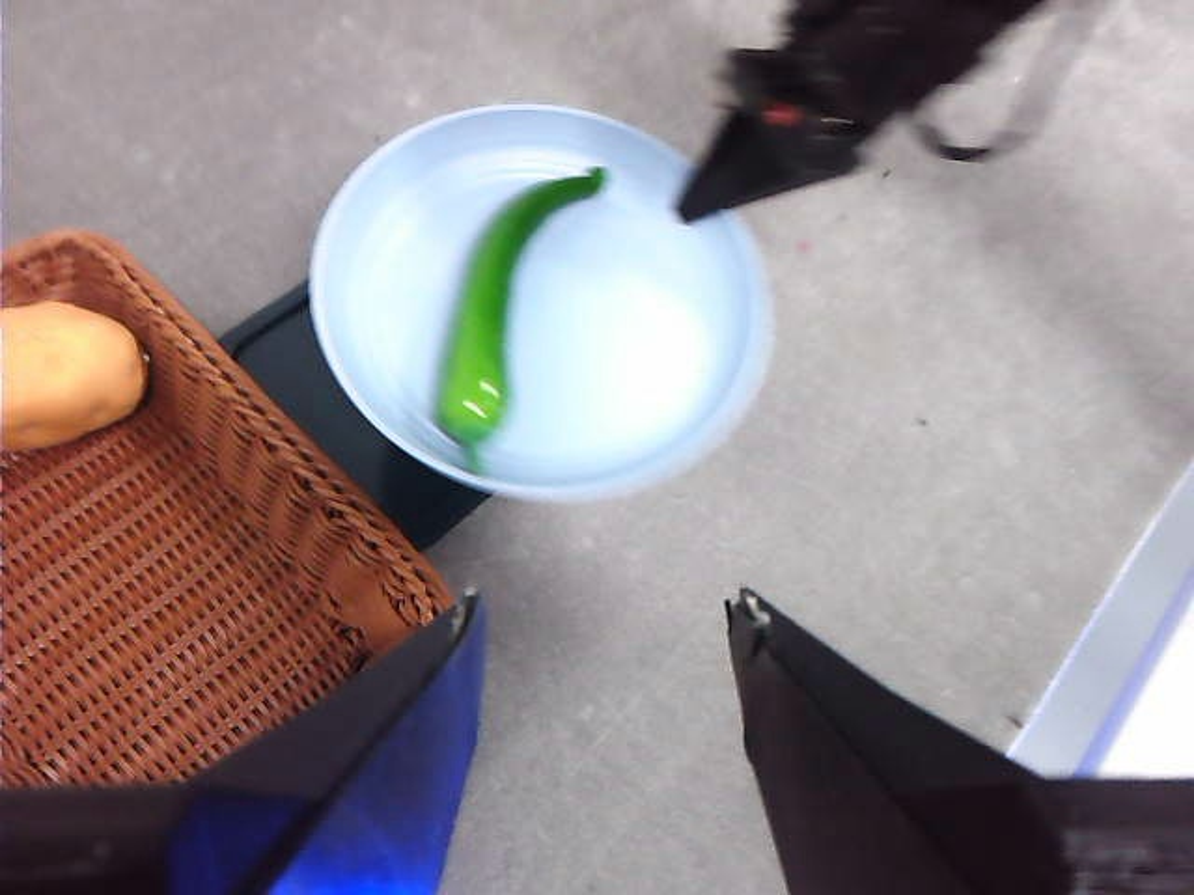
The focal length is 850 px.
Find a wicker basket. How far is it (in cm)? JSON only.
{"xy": [170, 562], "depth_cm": 39.6}
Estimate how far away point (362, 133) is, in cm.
54.8
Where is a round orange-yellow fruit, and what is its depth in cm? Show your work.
Pixel: (66, 368)
Edges: (73, 306), (73, 439)
Apparent size = 439 − 306 = 133 px
Actual size ≈ 6.2 cm
Depth = focal length × actual size ÷ apparent size = 850 × 6.2 ÷ 133 = 39.6 cm
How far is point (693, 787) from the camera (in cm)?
38.4
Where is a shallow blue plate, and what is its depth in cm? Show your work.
Pixel: (633, 357)
Edges: (310, 302), (769, 302)
Apparent size = 769 − 310 = 459 px
Actual size ≈ 18.0 cm
Depth = focal length × actual size ÷ apparent size = 850 × 18.0 ÷ 459 = 33.3 cm
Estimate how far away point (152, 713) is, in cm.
36.4
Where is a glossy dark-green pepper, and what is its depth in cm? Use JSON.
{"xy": [491, 317], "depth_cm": 33.3}
